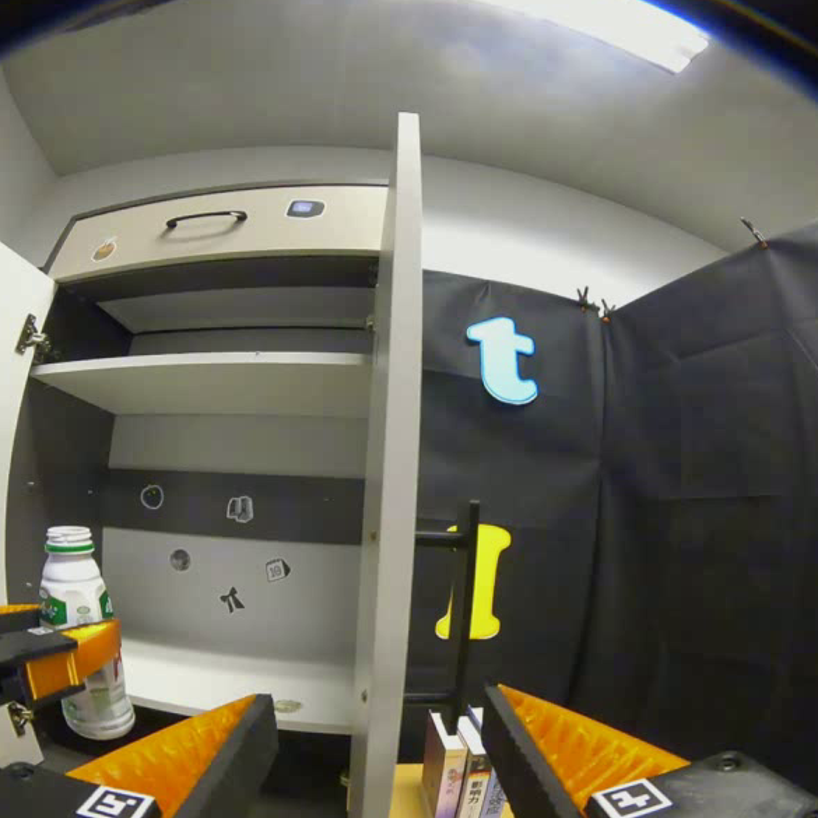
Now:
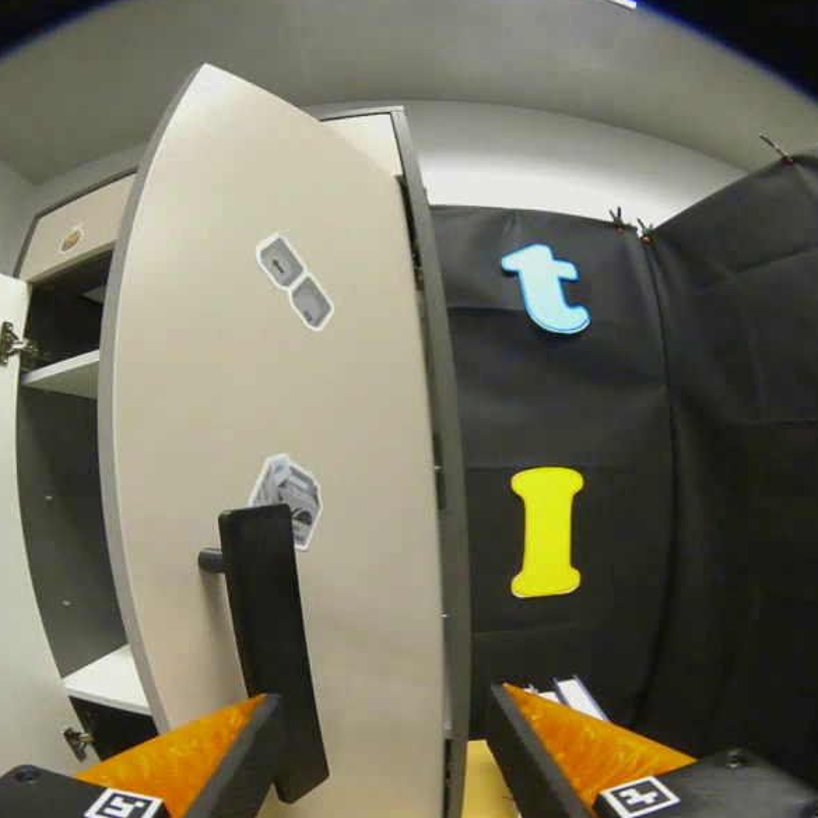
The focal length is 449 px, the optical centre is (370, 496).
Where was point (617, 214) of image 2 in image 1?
[583, 293]
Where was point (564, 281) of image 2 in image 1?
[520, 355]
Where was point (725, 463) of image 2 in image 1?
[646, 530]
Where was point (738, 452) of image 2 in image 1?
[660, 520]
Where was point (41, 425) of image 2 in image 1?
[36, 419]
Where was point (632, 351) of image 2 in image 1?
[573, 425]
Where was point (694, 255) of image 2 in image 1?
[646, 337]
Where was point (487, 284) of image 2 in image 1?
[450, 351]
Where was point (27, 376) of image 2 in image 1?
[37, 369]
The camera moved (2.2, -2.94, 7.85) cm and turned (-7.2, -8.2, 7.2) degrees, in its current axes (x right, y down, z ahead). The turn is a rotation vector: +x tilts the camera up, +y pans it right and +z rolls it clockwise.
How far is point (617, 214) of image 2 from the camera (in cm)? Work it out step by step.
Same point in image 1: (583, 293)
Lens distortion: too large to triangulate
Estimated depth ≈ 89.0 cm
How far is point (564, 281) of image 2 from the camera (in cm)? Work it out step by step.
Same point in image 1: (520, 355)
Lens distortion: too large to triangulate
Estimated depth ≈ 89.5 cm
